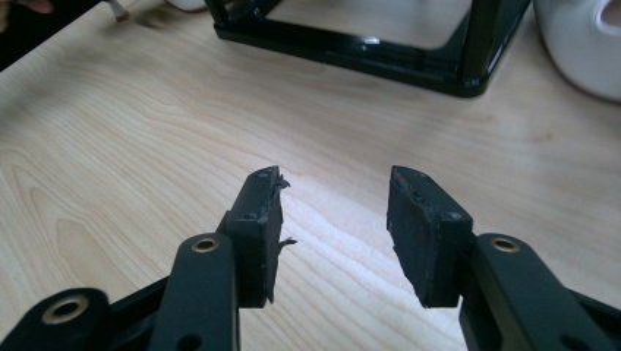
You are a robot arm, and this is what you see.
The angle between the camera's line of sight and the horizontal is 54 deg.
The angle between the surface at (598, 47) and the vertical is 2 deg.
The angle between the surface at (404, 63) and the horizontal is 3 deg.
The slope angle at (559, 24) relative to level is 69 deg.
